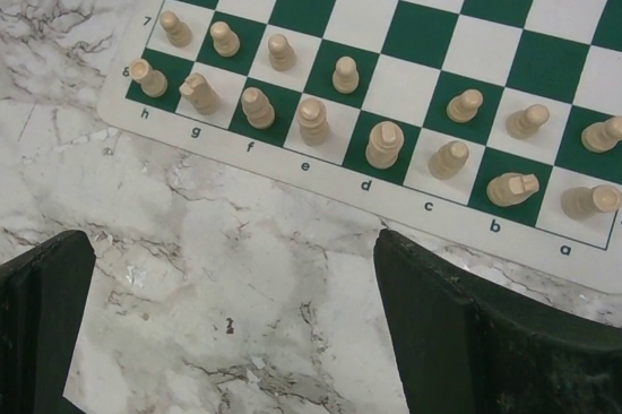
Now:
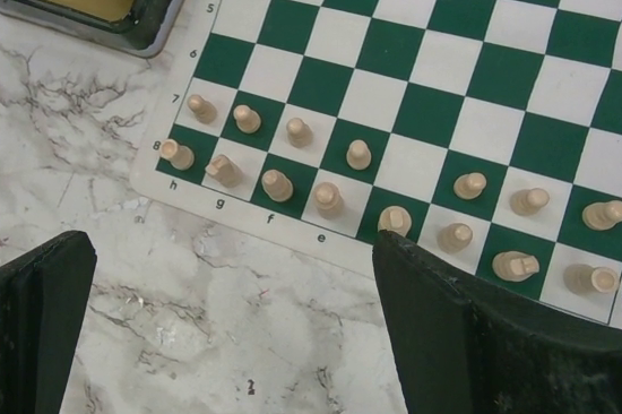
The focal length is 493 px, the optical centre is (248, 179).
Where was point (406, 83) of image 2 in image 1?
[397, 0]
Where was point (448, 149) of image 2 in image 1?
[441, 70]
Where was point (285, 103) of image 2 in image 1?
[266, 24]
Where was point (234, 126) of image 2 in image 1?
[211, 49]
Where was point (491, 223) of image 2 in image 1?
[485, 147]
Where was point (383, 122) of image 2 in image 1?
[372, 43]
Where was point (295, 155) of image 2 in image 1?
[277, 79]
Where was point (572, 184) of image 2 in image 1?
[571, 105]
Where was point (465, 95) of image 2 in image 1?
[459, 13]
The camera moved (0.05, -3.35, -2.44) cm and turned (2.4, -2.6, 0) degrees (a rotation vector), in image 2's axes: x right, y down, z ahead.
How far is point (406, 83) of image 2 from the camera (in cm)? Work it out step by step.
Match in image 1: (397, 0)
Lens distortion: small
Corrected for the turn = (397, 0) rotated by (-2.4, 2.6, 0) degrees = (419, 21)
Parallax in y = 21 − 83 = -62 px
Pixels from centre = 21 − 179 = -158 px
Depth = (focal length × move down − pixels from centre × move ahead) / parallax = (493 × (-3.35) − (-158) × (-2.44)) / (-62) = (-1651.55 − 385.52) / (-62) = -2037.07 / (-62) = 32.9 cm
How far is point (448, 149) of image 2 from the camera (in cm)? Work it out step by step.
Match in image 1: (441, 70)
Lens distortion: small
Corrected for the turn = (441, 70) rotated by (-2.4, 2.6, 0) degrees = (466, 90)
Parallax in y = 90 − 149 = -59 px
Pixels from centre = 90 − 179 = -89 px
Depth = (focal length × move down − pixels from centre × move ahead) / parallax = (493 × (-3.35) − (-89) × (-2.44)) / (-59) = (-1651.55 − 217.16) / (-59) = -1868.71 / (-59) = 31.7 cm
